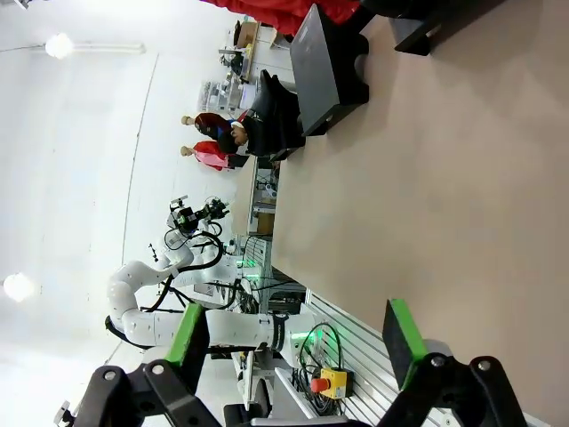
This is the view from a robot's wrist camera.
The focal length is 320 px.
- I'm checking: the spot at pixel (330,68) further than 28 inches from the camera?
- No
- Is it the case that the spot at pixel (486,159) is closer to the camera than the spot at pixel (187,31)?
- Yes
- Distance of the spot at pixel (144,120) from the lens?
- Maybe 187.4 inches.
- Roughly how far is the spot at pixel (83,95) from the spot at pixel (411,214) in the actual scene?
- Estimated: 224.8 inches.
- What's the range from the camera to the spot at pixel (527,148)?
- About 9.1 inches.
- Tell me if the spot at pixel (411,214) is nearer to the camera than 7 inches.
- No
- distance camera the spot at pixel (83,95)
- About 172.2 inches from the camera.
